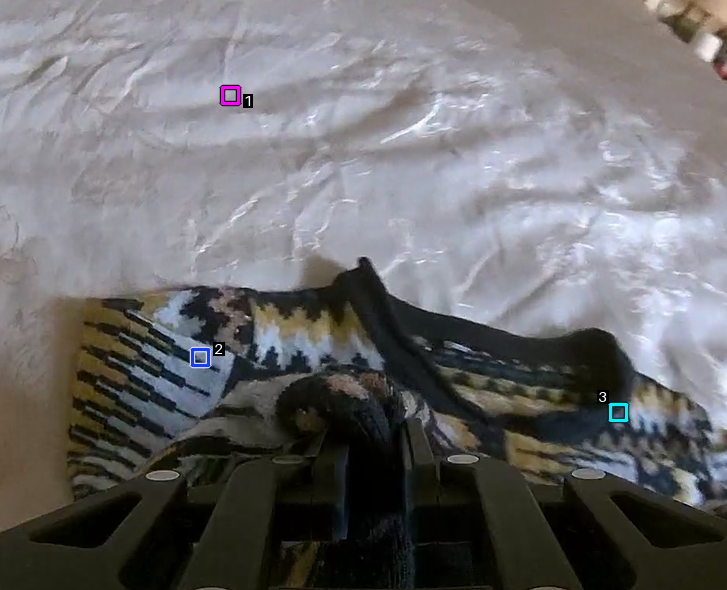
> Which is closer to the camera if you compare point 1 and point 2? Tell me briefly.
That would be point 2.
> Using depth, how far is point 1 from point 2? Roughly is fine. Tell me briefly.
Estimated: 257 millimetres.
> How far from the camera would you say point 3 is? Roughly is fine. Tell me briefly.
I'd say 324 millimetres.
